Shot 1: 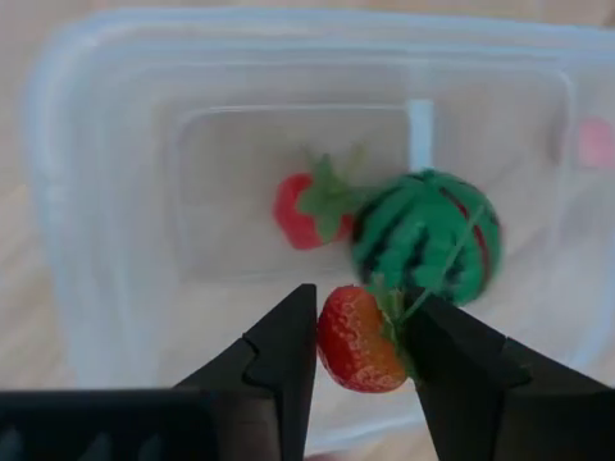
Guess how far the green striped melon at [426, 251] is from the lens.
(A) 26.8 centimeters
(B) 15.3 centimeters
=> B
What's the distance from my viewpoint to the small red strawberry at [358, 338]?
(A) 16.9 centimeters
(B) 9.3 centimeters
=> B
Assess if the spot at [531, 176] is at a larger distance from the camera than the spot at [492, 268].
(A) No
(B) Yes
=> B
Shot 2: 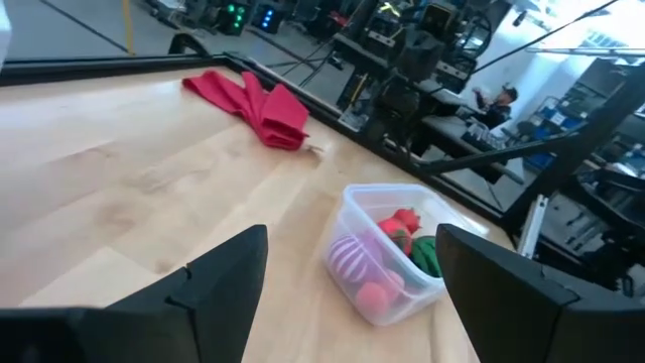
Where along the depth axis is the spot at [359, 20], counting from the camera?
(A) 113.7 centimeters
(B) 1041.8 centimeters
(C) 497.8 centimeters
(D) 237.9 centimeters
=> A
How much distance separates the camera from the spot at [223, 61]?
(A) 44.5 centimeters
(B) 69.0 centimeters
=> B
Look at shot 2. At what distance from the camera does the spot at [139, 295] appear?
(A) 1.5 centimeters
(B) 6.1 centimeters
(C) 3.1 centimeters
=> B
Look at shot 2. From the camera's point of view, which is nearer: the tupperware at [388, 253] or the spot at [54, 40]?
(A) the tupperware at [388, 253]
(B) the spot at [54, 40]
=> A
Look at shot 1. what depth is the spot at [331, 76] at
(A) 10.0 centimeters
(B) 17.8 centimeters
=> B
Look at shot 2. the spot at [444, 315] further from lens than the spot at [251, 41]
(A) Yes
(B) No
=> B
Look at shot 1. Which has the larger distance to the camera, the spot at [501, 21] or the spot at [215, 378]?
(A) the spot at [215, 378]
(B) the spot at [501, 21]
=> B
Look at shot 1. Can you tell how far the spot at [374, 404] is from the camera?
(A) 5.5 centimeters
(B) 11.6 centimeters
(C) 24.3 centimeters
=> C
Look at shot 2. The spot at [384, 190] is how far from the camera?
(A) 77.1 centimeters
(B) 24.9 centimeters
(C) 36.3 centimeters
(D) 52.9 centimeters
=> C
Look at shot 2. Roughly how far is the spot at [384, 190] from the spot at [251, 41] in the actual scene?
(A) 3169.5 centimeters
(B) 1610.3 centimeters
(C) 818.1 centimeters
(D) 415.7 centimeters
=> D
